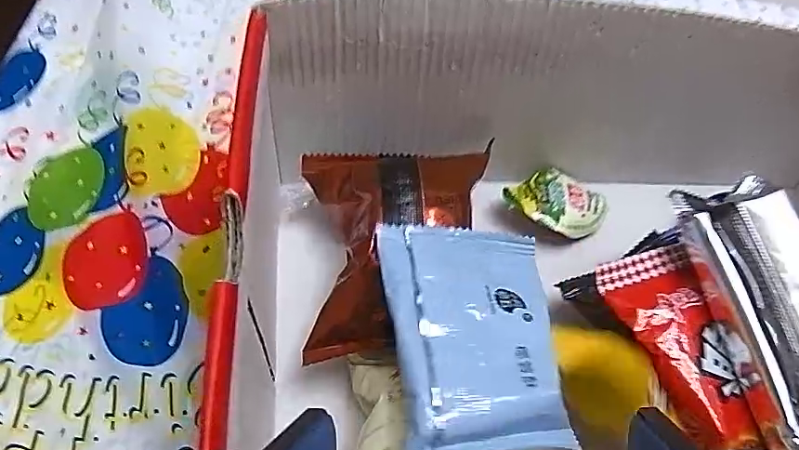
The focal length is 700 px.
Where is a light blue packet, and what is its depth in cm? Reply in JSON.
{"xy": [467, 301], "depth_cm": 22.9}
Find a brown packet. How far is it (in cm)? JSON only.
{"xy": [363, 192], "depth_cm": 26.9}
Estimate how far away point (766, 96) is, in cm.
30.0
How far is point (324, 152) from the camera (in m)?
0.302
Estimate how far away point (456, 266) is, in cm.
23.6
